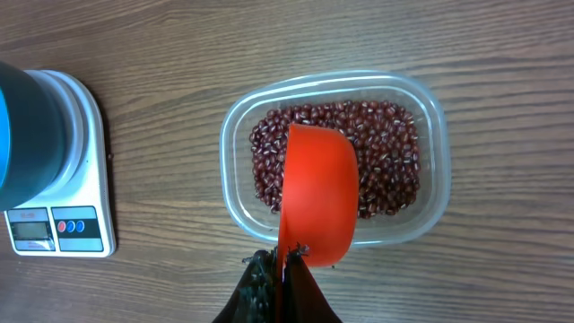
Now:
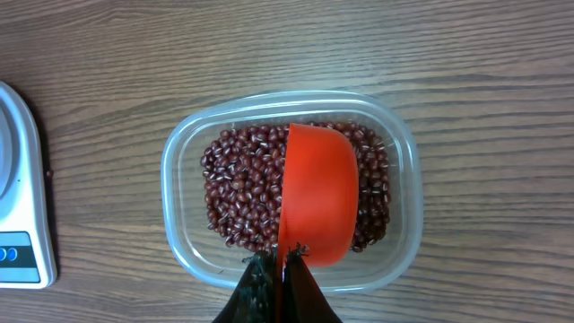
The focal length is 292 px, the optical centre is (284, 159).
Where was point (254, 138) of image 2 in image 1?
[298, 116]
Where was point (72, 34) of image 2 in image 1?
[131, 34]
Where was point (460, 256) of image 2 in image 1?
[485, 224]
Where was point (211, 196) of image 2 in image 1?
[258, 168]
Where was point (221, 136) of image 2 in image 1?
[268, 116]
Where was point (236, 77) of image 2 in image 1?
[277, 67]
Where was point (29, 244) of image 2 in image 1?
[94, 217]
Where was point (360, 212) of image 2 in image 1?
[392, 180]
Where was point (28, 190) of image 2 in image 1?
[94, 170]
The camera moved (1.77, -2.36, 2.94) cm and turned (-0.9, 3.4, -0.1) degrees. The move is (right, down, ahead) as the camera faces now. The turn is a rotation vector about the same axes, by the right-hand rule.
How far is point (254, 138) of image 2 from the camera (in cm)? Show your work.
Match in image 1: (298, 116)
Lens distortion: small
With the camera's turn undone = (298, 116) rotated by (0.9, -3.4, 0.1) degrees = (281, 111)
Shift in x = 281 − 254 = 27 px
Pixels from centre = 281 − 284 = -3 px
Depth = (focal length × move right − pixels from centre × move ahead) / shift = (292 × 1.77 − (-3) × 2.94) / 27 = (516.84 − (-8.82)) / 27 = 525.66 / 27 = 19.5 cm
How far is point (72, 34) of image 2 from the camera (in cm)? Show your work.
Match in image 1: (131, 34)
Lens distortion: small
With the camera's turn undone = (131, 34) rotated by (0.9, -3.4, 0.1) degrees = (107, 24)
Shift in x = 107 − 72 = 35 px
Pixels from centre = 107 − 284 = -177 px
Depth = (focal length × move right − pixels from centre × move ahead) / shift = (292 × 1.77 − (-177) × 2.94) / 35 = (516.84 − (-520.38)) / 35 = 1037.22 / 35 = 29.6 cm
